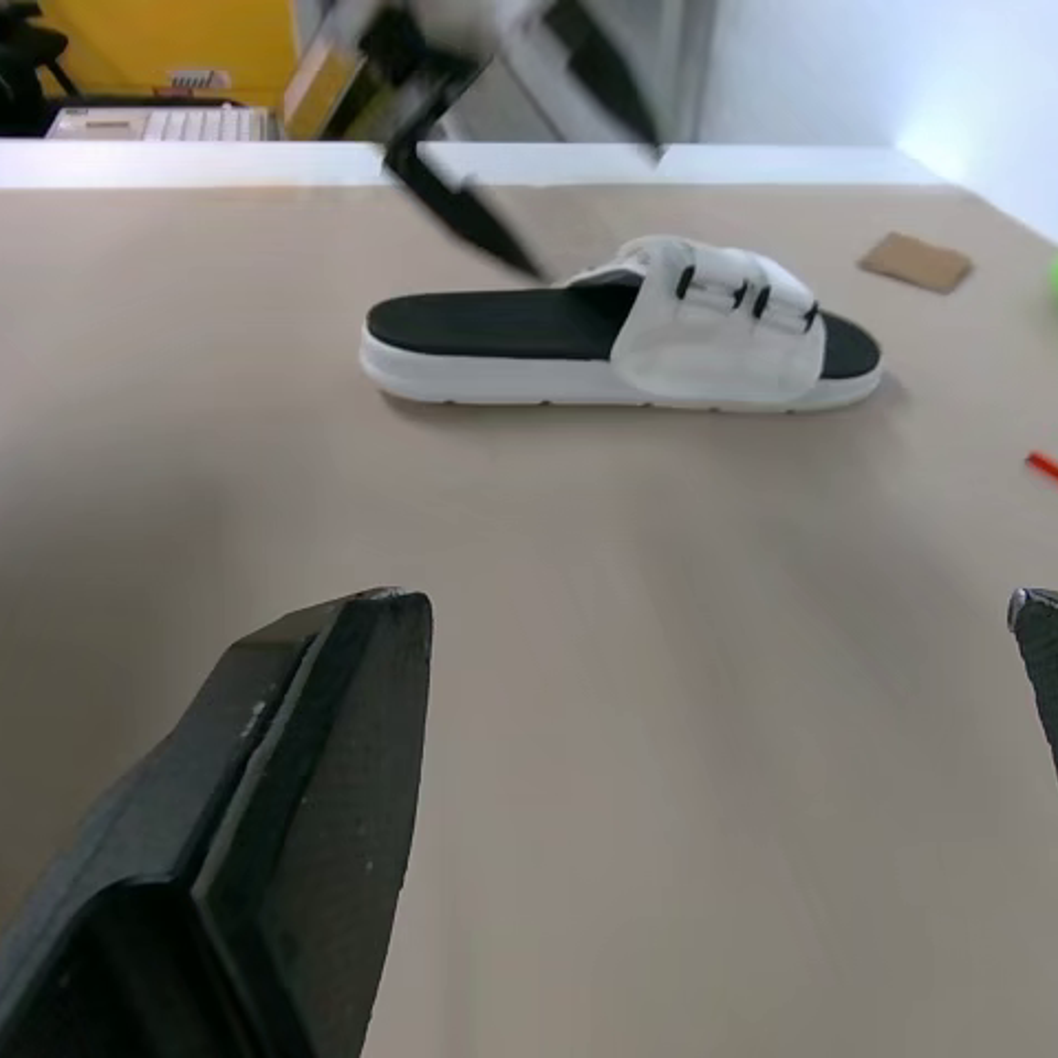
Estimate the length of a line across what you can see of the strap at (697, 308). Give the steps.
Actual span ≈ 6.9 cm
Edge pixels: (687, 400), (705, 244)
Span in pixels = √((705 − 687)² + (400 − 244)²) = 157 px
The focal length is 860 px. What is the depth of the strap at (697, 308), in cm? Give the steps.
Depth = focal length × actual span ÷ span in pixels = 860 × 6.9 ÷ 157 = 37.8 cm
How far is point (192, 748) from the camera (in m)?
0.062
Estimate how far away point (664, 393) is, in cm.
39.6
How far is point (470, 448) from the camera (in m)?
0.367
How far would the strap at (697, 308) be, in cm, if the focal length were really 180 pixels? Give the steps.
Depth = focal length × actual span ÷ span in pixels = 180 × 6.9 ÷ 157 = 7.9 cm
